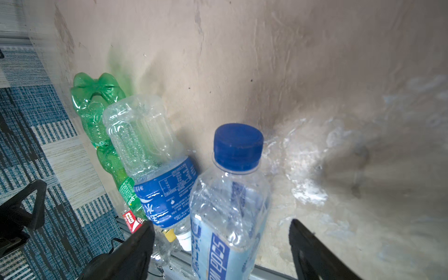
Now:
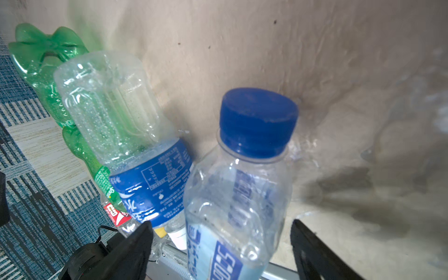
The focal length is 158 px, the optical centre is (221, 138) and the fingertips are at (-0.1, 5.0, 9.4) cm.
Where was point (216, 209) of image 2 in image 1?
[211, 208]
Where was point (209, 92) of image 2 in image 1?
[210, 122]
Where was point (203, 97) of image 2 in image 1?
[206, 126]
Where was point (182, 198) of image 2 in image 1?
[188, 204]
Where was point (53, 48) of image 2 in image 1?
[98, 89]
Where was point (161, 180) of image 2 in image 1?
[173, 189]
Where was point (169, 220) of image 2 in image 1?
[178, 222]
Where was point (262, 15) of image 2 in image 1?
[243, 75]
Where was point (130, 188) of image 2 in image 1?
[150, 195]
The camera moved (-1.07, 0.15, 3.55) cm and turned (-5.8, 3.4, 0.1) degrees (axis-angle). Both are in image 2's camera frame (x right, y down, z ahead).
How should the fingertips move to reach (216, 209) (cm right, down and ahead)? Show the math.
Match in image 1: (211, 208)
Lens distortion: small
Without the rotation = (211, 208) rotated by (5.8, -3.4, -0.1) degrees = (202, 190)
Shift in y = 190 - 209 = -19 px
Pixels from centre = 190 - 138 = 52 px
Depth = (focal length · move down - pixels from centre · move ahead) / shift = (158 · 0.15 - 52 · 3.55) / (-19) = (23.7 - 184.6) / (-19) = -160.9 / (-19) = 8.5 cm
Right of the camera ≈ -0.3 cm
Down from the camera ≈ 3.6 cm
From the fingertips = (right, down, depth) - fingertips = (-0.3, 3.6, 8.5) - (-0.1, 5.0, 9.4) = (-0.2, -1.4, -0.9) cm
Is that point where the fingertips would close? maybe
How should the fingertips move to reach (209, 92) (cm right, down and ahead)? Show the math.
Match in image 1: (210, 122)
Lens distortion: small
Without the rotation = (210, 122) rotated by (5.8, -3.4, -0.1) degrees = (200, 105)
Shift in y = 105 - 92 = 13 px
Pixels from centre = 105 - 138 = -33 px
Depth = (focal length · move down - pixels from centre · move ahead) / shift = (158 · 0.15 - (-33) · 3.55) / 13 = (23.7 - (-117.15)) / 13 = 140.85 / 13 = 10.8 cm
Right of the camera ≈ -0.8 cm
Down from the camera ≈ -2.9 cm
From the fingertips = (right, down, depth) - fingertips = (-0.8, -2.9, 10.8) - (-0.1, 5.0, 9.4) = (-0.7, -7.9, 1.4) cm
Is that point where the fingertips would close? no
